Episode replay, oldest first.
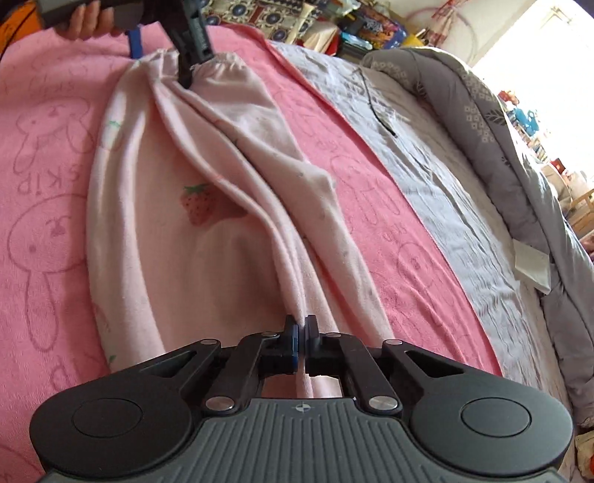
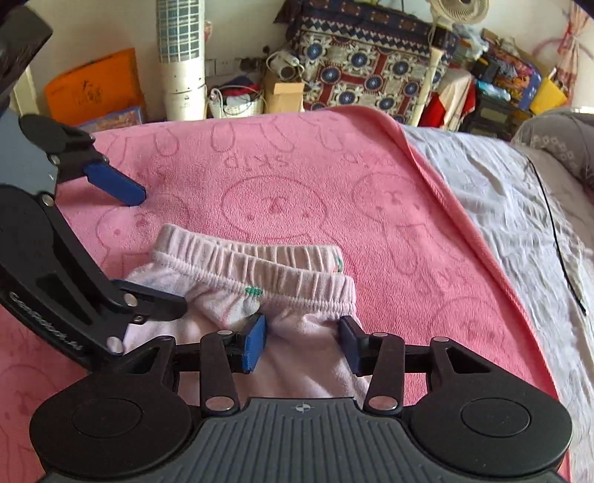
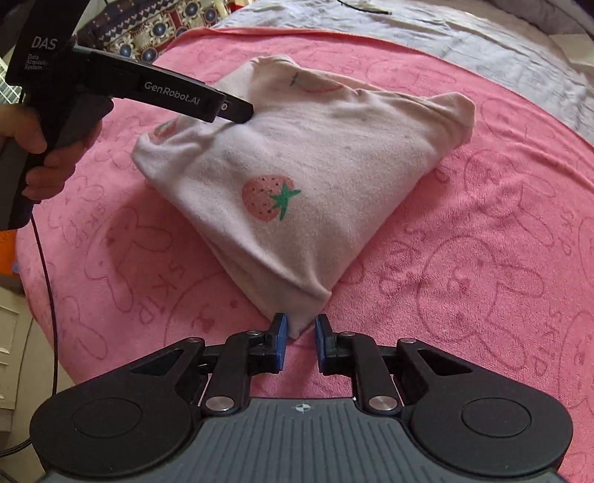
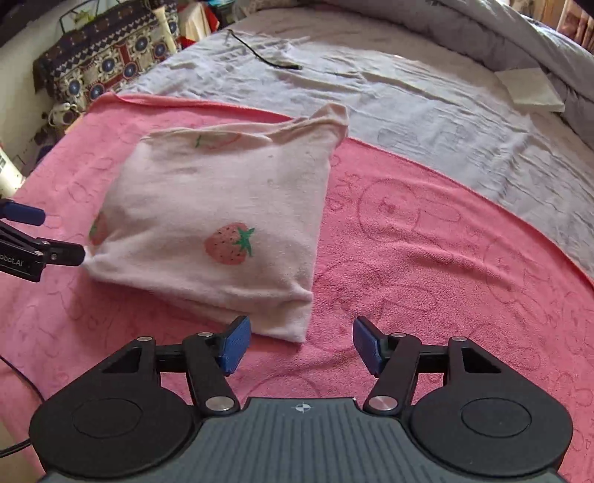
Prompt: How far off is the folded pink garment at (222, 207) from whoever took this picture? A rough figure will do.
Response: approx. 0.19 m

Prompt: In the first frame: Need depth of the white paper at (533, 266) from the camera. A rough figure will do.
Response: approx. 0.62 m

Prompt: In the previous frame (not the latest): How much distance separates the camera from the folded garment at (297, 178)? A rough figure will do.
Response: approx. 0.16 m

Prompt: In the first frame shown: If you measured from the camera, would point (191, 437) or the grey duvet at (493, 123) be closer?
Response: point (191, 437)

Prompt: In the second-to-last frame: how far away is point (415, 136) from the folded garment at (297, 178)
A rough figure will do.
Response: approx. 0.09 m

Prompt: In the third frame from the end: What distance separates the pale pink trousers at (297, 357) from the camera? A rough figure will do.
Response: approx. 0.13 m

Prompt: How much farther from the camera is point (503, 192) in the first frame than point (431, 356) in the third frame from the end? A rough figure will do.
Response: 0.61 m

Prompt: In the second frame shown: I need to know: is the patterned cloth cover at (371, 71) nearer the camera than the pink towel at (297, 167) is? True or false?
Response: false

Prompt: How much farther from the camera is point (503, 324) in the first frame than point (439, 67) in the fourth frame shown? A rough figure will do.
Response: 0.07 m

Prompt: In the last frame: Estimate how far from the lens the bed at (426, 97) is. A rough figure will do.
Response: approx. 0.35 m

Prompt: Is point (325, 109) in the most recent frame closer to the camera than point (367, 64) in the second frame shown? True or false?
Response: true

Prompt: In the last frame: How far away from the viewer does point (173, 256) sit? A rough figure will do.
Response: approx. 0.18 m

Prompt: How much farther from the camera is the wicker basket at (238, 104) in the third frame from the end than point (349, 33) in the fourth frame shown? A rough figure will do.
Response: 0.47 m

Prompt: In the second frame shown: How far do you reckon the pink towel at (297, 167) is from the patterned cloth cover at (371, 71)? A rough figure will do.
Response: approx. 1.07 m

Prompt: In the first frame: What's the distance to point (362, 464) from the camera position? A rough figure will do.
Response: approx. 0.04 m

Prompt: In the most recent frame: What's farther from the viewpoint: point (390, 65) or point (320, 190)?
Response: point (390, 65)

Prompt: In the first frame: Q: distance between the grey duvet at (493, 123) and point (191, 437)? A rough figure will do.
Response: approx. 0.98 m

